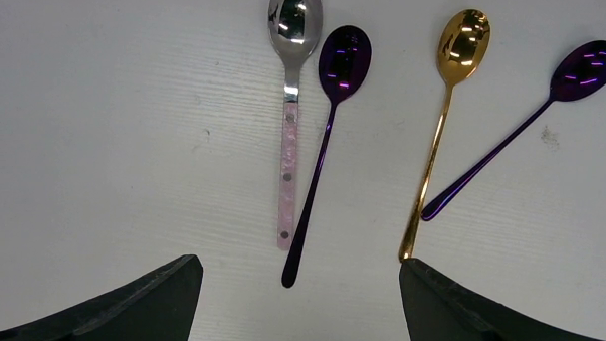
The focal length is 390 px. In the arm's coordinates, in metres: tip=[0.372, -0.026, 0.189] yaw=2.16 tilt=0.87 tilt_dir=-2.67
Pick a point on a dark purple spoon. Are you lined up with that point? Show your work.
Dark purple spoon: at (590, 67)
Going straight down, the gripper lands at: (280, 237)
Offset right in the picture ≈ 0.249 m
Offset up in the picture ≈ 0.138 m
Picture right, in the arm's axes = (cos(yaw), sin(yaw)) = (cos(2.16), sin(2.16)) = (-0.556, 0.831)
Picture up, in the arm's axes = (-sin(yaw), cos(yaw)) = (-0.831, -0.556)
Move = offset right · picture right + offset up · picture up = 0.249 · (-0.556, 0.831) + 0.138 · (-0.831, -0.556) = (-0.253, 0.130) m
Target = tip + move = (0.372, -0.026) + (-0.253, 0.130) = (0.119, 0.104) m
Distance to move = √((-0.253)² + 0.130²) = 0.284 m
Lined up (within 0.02 m)? 0.284 ≥ 0.02, so no
